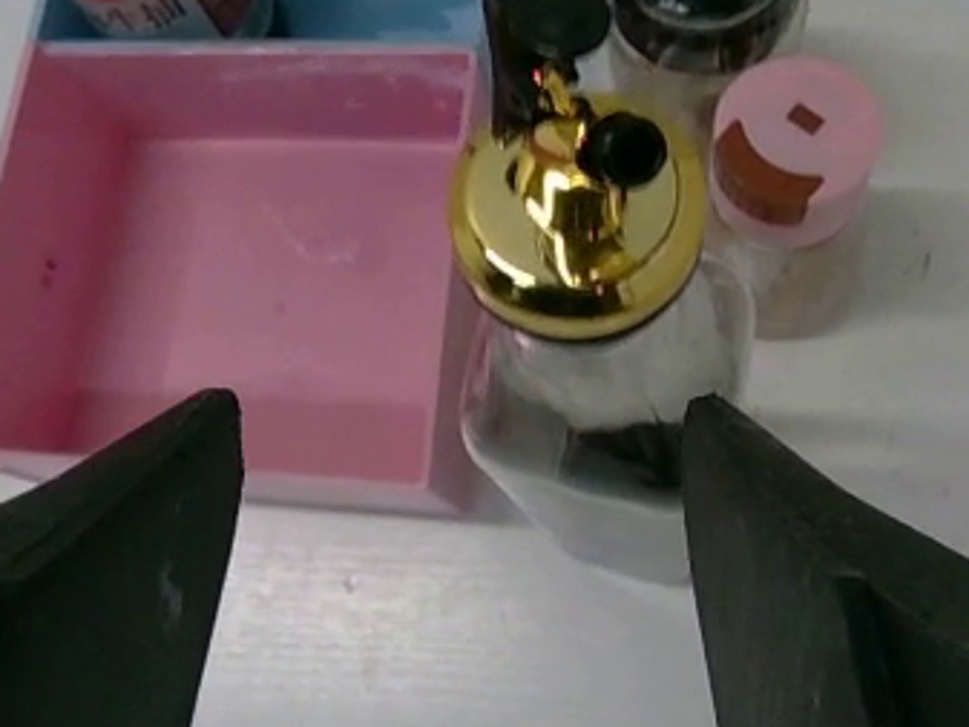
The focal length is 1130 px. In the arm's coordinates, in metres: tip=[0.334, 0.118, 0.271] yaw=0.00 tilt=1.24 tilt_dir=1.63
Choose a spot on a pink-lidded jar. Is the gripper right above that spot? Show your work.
Pink-lidded jar: pixel (797, 127)
Where the gripper would land: (615, 595)
Offset right in the image ≈ 0.064 m
Offset up in the image ≈ 0.116 m
Image right, in the arm's axes = (cos(yaw), sin(yaw)) = (cos(0.00), sin(0.00)) = (1.000, 0.000)
Image up, in the arm's axes = (-sin(yaw), cos(yaw)) = (0.000, 1.000)
Move = offset right · image right + offset up · image up = 0.064 · (1.000, 0.000) + 0.116 · (0.000, 1.000) = (0.064, 0.116) m
New position = tip + move = (0.334, 0.118) + (0.064, 0.116) = (0.398, 0.234) m
Length of the move = √(0.064² + 0.116²) = 0.132 m
Lined up (within 0.02 m)? 0.132 ≥ 0.02, so no
